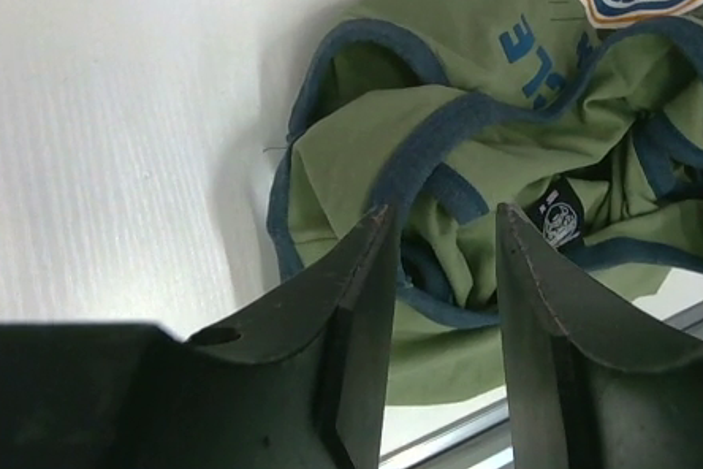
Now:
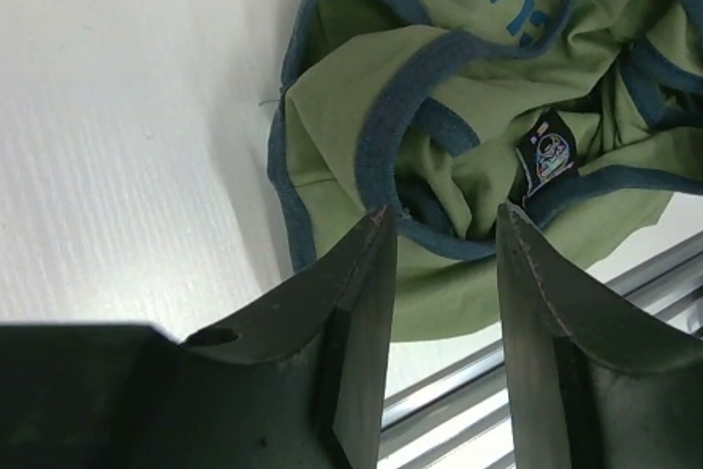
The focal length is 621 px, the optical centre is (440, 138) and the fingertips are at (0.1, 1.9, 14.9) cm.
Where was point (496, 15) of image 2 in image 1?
[513, 75]
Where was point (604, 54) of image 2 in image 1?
[618, 123]
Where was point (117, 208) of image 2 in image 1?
[106, 250]
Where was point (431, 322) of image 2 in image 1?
[423, 388]
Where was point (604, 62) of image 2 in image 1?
[617, 131]
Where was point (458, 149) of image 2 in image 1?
[466, 217]
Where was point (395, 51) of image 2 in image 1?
[410, 111]
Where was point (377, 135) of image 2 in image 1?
[386, 197]
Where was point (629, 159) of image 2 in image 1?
[636, 231]
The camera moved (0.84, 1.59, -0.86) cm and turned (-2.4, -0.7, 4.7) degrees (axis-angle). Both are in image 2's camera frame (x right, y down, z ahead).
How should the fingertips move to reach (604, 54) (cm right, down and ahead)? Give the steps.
Same point in image 1: (618, 123)
Lens distortion: small
With the camera's turn undone = (618, 123) rotated by (2.4, 0.7, -4.7) degrees = (624, 82)
Parallax in y = 82 - 54 = 28 px
Pixels from centre = 82 - 138 = -56 px
Depth = (focal length × move down - pixels from centre × move ahead) / parallax = (621 × 1.59 - (-56) × (-0.86)) / 28 = (987.39 - 48.16) / 28 = 939.23 / 28 = 33.5 cm
Right of the camera = (x - centre x) × depth / focal length = (604 - 440) × 33.5 / 621 = 8.8 cm
Down from the camera = (y - centre y) × depth / focal length = (54 - 138) × 33.5 / 621 = -4.5 cm
From the fingertips = (right, down, depth) - fingertips = (8.8, -4.5, 33.5) - (0.1, 1.9, 14.9) = (8.7, -6.4, 18.6) cm
Is that point where the fingertips would close? no
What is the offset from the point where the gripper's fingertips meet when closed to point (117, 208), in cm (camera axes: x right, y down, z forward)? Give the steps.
Same point in image 1: (106, 250)
Lens distortion: small
With the camera's turn undone = (106, 250) rotated by (2.4, 0.7, -4.7) degrees = (127, 249)
Parallax in y = 249 - 208 = 41 px
Pixels from centre = 249 - 138 = 111 px
Depth = (focal length × move down - pixels from centre × move ahead) / parallax = (621 × 1.59 - 111 × (-0.86)) / 41 = (987.39 - (-95.46)) / 41 = 1082.85 / 41 = 26.4 cm
Right of the camera = (x - centre x) × depth / focal length = (117 - 440) × 26.4 / 621 = -13.7 cm
Down from the camera = (y - centre y) × depth / focal length = (208 - 138) × 26.4 / 621 = 3.0 cm
From the fingertips = (right, down, depth) - fingertips = (-13.7, 3.0, 26.4) - (0.1, 1.9, 14.9) = (-13.8, 1.1, 11.5) cm
Is that point where the fingertips would close? no
